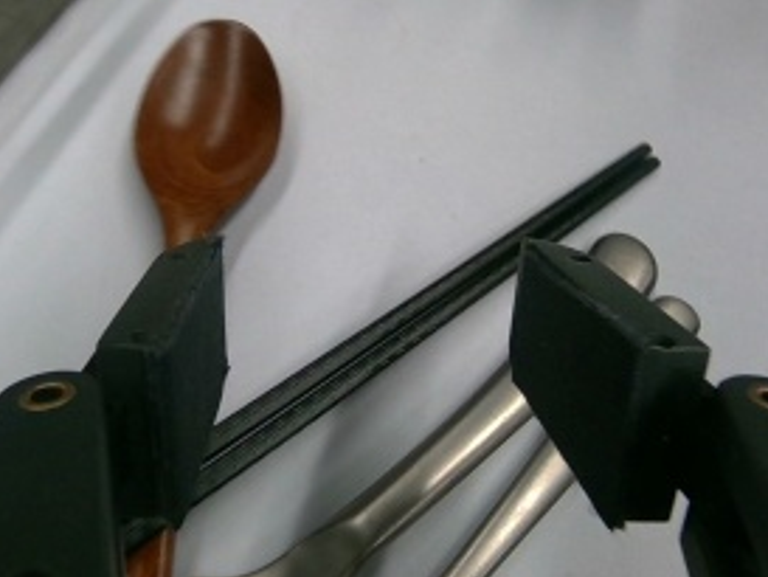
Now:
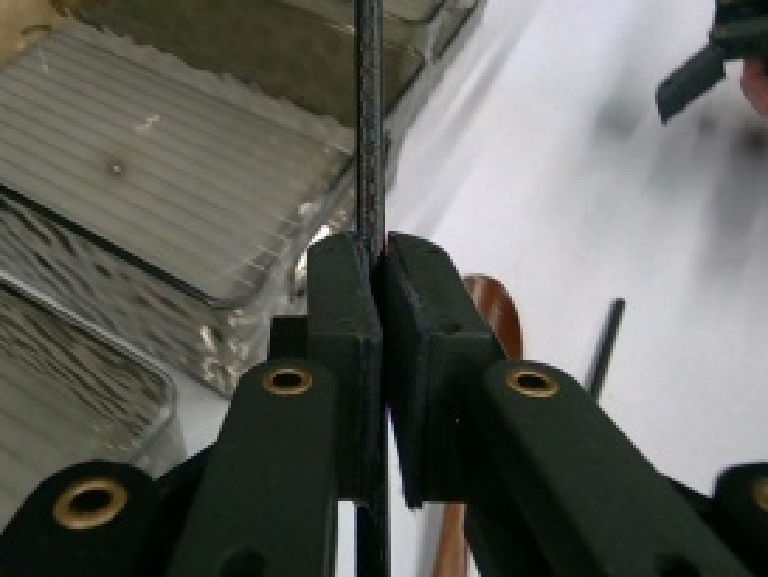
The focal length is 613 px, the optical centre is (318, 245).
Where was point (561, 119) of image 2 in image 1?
out of view
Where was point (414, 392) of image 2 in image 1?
on the gripper
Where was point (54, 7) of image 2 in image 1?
out of view
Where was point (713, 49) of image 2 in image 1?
out of view
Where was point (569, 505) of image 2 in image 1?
on the gripper
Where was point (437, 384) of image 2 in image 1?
on the gripper
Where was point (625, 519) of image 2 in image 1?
on the gripper
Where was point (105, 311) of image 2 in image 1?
out of view
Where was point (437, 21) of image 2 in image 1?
out of view
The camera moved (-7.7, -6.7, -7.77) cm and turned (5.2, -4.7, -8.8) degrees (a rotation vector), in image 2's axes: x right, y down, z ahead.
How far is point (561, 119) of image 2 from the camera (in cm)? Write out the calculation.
Match in image 1: out of view, so can't triangulate
Estimated depth ≈ 36.3 cm
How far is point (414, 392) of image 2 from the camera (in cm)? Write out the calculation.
Match in image 1: it moves with the camera, so can't triangulate
Estimated depth ≈ 7.8 cm
